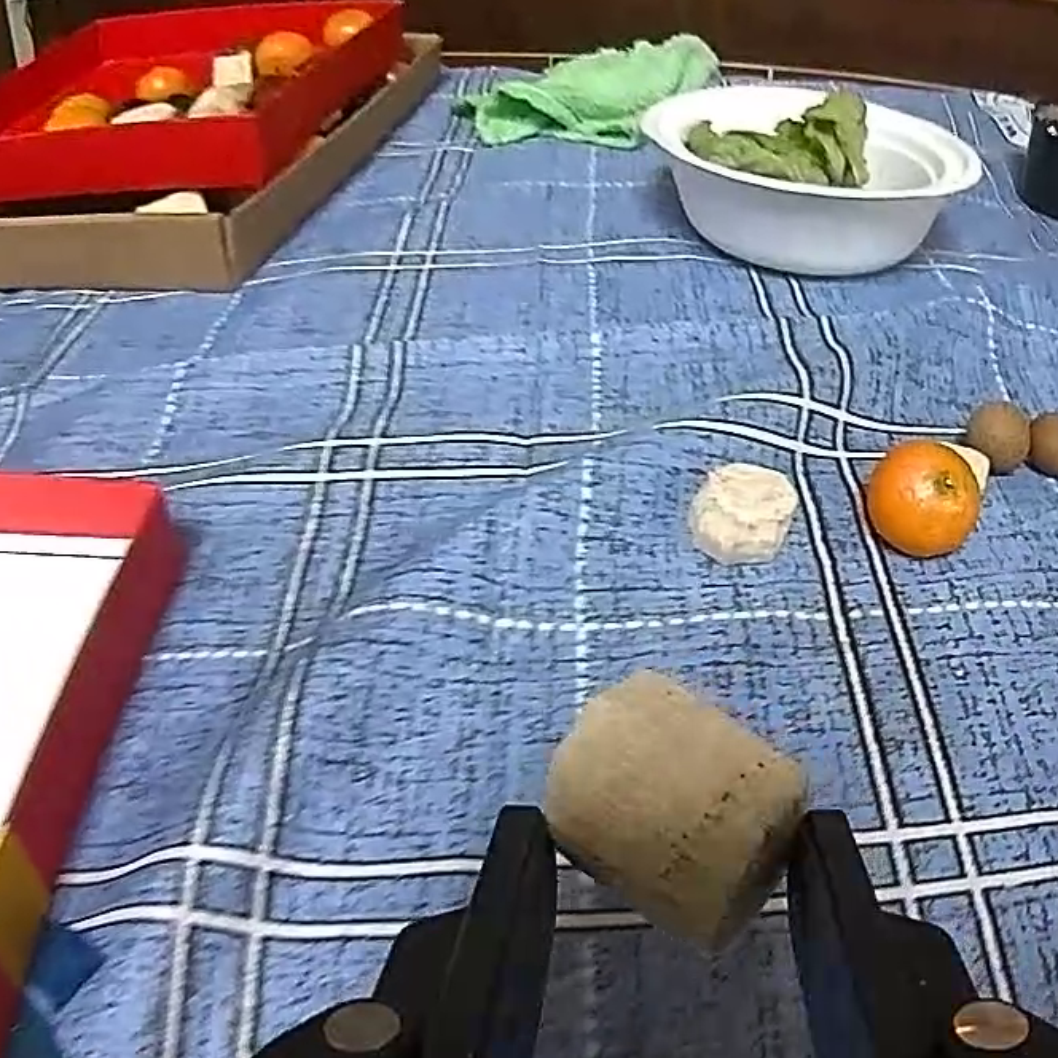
Given that the orange seen at (x=924, y=501) won't move, must the beige cylindrical chunk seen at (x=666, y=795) go left or right to reach it? Right.
Which way does the orange seen at (x=924, y=501) need to move relative to the camera to reach the beige cylindrical chunk, farther or closer? Closer.
In the image, is the beige cylindrical chunk down or up with respect to the orange seen at (x=924, y=501)? Down.
